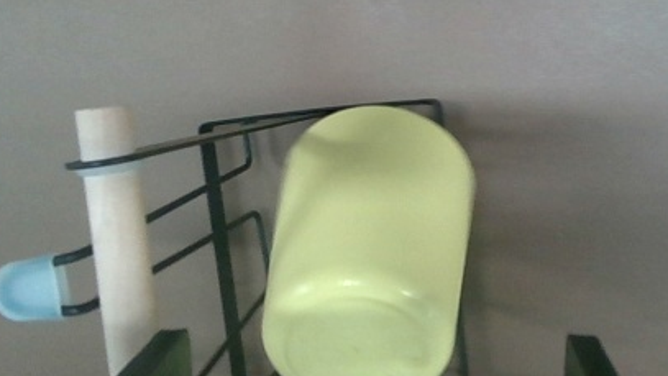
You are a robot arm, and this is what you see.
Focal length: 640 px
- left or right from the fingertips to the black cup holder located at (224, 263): Left
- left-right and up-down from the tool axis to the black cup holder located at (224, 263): Left: 9.8 centimeters; down: 4.1 centimeters
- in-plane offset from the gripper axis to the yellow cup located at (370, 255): Left: 0.5 centimeters; up: 1.7 centimeters
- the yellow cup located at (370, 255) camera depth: 18.4 centimeters
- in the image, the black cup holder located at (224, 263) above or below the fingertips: Above
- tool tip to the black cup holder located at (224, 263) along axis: 18.0 centimeters
